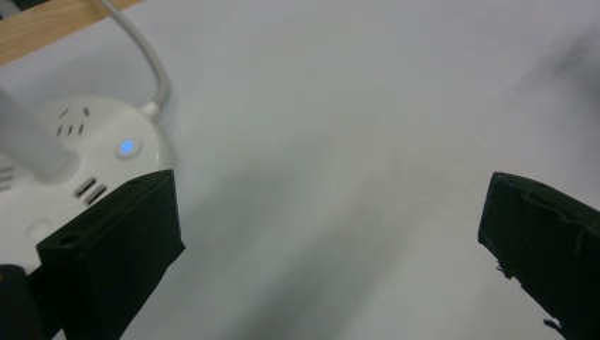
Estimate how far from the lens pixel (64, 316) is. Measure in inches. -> 2.3
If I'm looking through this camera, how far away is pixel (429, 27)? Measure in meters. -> 0.315
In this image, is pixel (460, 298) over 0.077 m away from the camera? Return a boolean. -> true
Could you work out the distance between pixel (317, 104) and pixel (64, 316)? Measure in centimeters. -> 22.2
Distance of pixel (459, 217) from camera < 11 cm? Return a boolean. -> false
